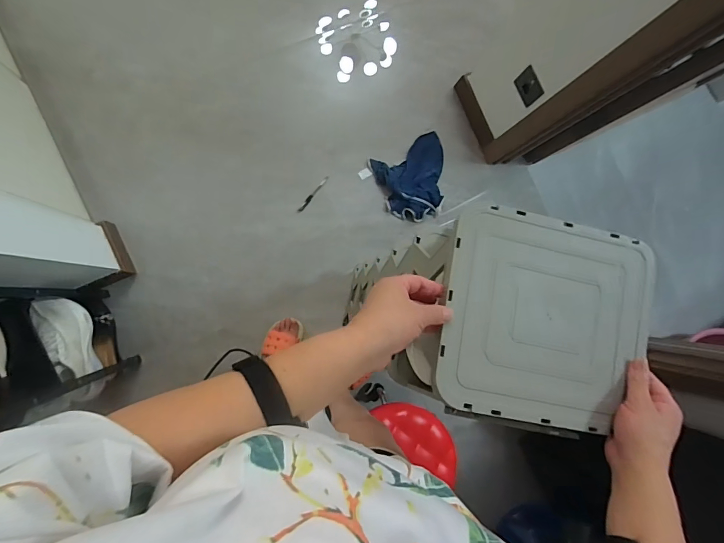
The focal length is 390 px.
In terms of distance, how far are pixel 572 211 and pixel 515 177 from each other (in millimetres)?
293

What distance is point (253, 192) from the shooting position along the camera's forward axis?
4.054 ft

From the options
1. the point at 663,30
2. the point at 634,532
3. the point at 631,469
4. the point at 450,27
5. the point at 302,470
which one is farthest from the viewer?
the point at 450,27

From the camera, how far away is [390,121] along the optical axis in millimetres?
1321

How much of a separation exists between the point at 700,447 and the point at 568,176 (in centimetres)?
100.9

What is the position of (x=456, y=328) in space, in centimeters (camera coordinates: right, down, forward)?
(10.3, 6.2, 43.3)

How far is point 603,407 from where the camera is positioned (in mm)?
463

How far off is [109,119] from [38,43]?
0.308 metres

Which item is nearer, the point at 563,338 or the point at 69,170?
the point at 563,338

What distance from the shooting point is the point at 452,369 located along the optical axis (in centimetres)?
42.5

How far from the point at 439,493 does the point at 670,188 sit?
165.2 cm

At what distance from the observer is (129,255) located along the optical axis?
3.841 ft

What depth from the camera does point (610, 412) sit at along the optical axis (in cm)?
46.0

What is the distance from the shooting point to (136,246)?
1.175 m

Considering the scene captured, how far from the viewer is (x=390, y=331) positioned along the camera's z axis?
36.1 centimetres

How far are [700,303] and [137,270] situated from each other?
1974 mm

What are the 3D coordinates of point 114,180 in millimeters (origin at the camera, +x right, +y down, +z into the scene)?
(-727, -268, 1149)

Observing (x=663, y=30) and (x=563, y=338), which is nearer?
(x=563, y=338)

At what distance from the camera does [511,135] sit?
124.1 cm

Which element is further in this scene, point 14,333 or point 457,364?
point 14,333

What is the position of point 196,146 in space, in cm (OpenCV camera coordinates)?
(-50.8, -38.6, 120.9)

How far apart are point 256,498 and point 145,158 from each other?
1.229 meters

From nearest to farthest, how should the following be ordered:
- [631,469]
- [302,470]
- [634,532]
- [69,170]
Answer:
[302,470] → [634,532] → [631,469] → [69,170]
